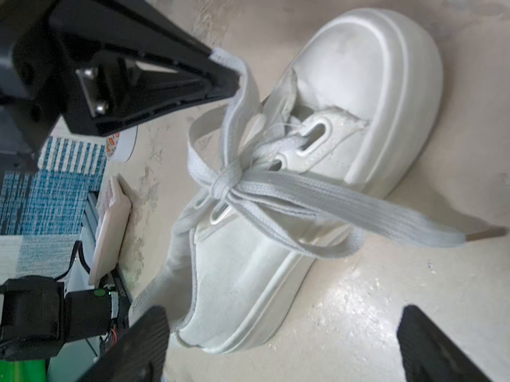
is the sneaker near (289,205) farther than 2 in from the gripper fingertips, measured straight-line?
=> yes
what move in the camera's directions, left/right, up/down and forward/back, gets the knot near (230,174) to where the sneaker near (289,205) is? I need it in inches. Positive means right and down and forward.
=> [1.2, 0.6, -0.3]
